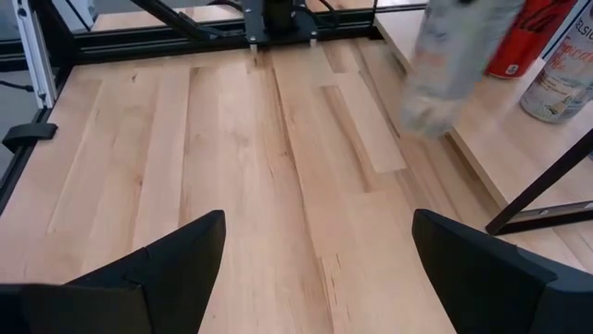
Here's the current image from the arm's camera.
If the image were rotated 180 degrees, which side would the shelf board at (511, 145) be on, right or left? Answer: Left
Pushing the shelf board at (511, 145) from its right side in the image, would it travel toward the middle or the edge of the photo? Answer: The middle
